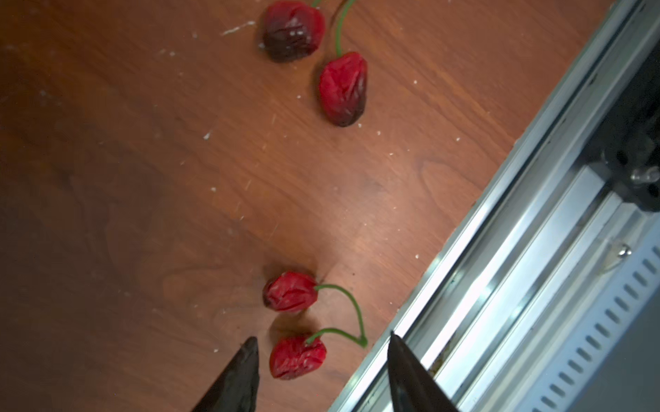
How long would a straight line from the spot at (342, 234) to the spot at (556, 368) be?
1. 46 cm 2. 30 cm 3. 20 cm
3

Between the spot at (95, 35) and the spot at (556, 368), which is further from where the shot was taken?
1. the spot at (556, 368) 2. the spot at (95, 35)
1

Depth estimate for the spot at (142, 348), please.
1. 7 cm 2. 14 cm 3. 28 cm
2

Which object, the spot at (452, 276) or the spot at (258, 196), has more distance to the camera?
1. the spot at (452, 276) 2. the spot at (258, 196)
1

